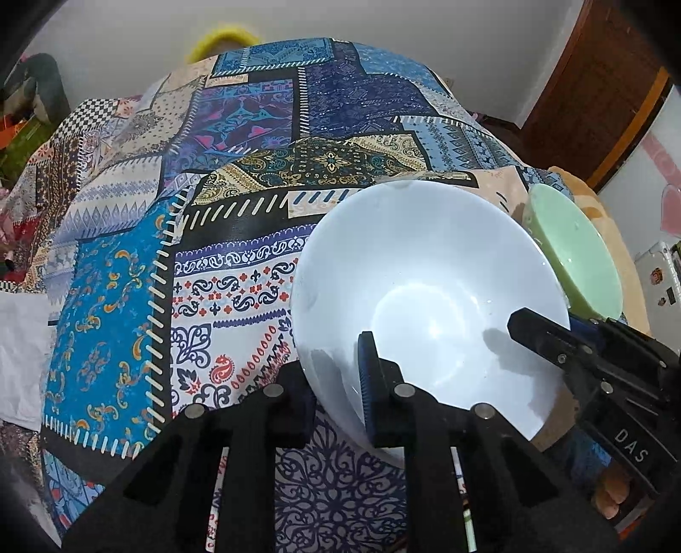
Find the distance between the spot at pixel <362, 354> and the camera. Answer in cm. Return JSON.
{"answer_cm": 10.2}
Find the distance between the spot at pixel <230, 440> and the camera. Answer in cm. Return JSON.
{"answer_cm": 6.2}
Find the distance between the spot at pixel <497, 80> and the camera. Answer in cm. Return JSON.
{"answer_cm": 118.7}
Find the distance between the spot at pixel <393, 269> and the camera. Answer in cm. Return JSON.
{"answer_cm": 14.7}
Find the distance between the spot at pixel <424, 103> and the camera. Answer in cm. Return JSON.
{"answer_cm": 33.4}
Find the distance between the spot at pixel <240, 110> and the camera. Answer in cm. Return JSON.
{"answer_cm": 34.8}
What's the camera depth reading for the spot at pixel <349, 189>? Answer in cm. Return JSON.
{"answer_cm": 17.8}
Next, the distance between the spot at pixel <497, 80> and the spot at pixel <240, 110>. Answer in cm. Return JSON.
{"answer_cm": 185.7}
